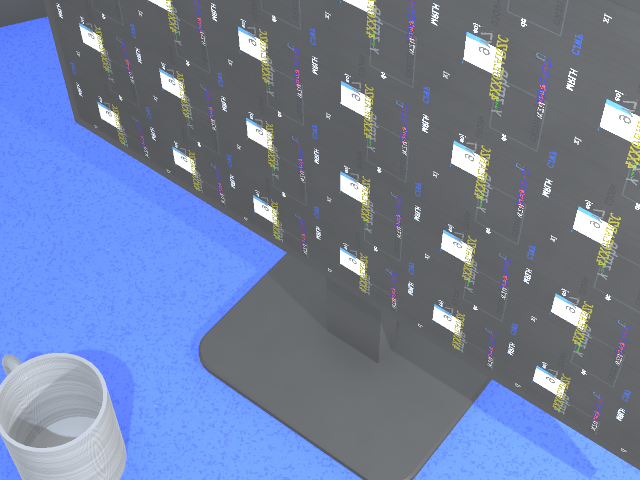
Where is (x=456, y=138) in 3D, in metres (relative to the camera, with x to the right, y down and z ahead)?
(0.082, -0.061, 0.671)

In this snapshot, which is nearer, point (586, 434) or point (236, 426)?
point (586, 434)

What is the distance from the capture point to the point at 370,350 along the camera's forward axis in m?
0.940

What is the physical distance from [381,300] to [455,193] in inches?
6.65

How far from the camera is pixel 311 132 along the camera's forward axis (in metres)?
0.766

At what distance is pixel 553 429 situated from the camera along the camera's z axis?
917 mm

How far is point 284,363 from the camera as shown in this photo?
94.7 cm

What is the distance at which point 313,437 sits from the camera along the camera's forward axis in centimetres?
90.4

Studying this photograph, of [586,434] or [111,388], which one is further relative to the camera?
[111,388]

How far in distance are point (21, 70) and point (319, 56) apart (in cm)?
58.2

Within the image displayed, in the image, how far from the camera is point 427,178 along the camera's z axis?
0.716 metres

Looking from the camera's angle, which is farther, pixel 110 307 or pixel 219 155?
pixel 110 307

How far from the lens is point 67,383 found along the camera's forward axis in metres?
0.883

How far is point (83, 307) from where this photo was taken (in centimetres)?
99.8

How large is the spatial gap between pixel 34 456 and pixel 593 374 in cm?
39.9

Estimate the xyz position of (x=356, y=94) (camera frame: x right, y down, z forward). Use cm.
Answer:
(2.3, -9.2, 70.6)

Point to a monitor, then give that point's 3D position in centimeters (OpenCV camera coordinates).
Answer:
[396,200], at (5.1, -2.7, 75.4)

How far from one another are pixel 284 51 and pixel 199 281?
0.341 metres
